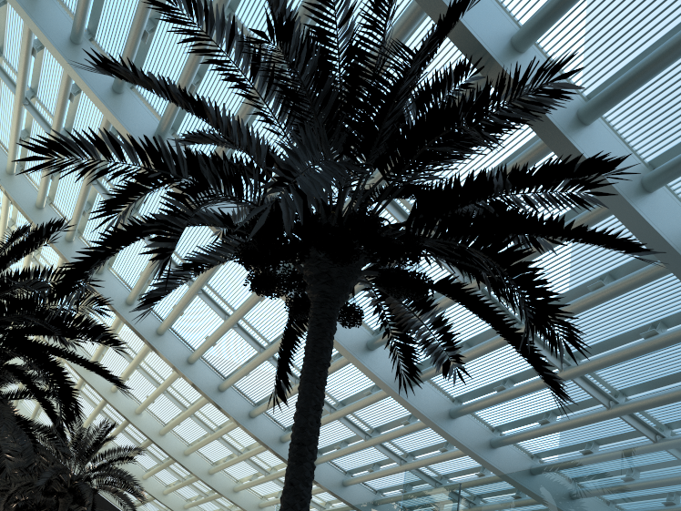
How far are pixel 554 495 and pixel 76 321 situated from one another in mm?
8780

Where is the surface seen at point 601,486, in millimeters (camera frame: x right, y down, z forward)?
(1617, 1417, 4768)

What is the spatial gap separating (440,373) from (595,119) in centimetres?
560

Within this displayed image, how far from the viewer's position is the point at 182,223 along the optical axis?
5.52 m

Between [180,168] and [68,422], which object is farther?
[68,422]

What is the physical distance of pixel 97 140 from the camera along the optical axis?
6.48 metres

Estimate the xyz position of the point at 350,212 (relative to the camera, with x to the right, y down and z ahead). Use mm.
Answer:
(82, -356, 7046)

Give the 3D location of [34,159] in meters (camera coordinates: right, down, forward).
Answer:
(-2.32, -0.71, 6.20)

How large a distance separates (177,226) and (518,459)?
10191mm

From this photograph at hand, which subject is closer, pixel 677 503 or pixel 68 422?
pixel 677 503

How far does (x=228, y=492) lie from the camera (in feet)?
77.3

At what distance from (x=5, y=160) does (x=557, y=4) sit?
14138mm

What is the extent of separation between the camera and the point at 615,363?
1043 centimetres

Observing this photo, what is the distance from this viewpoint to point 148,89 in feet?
22.1

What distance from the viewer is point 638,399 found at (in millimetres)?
10917

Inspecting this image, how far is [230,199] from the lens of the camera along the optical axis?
628 cm

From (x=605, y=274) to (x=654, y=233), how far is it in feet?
5.79

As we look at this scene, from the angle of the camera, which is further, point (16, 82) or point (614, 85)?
point (16, 82)

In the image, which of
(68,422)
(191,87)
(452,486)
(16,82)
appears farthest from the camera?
(16,82)

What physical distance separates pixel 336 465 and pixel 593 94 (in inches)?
502

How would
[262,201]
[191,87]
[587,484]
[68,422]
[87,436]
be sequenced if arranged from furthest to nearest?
[87,436] > [191,87] > [68,422] > [262,201] > [587,484]

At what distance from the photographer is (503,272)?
633 cm

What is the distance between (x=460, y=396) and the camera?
541 inches
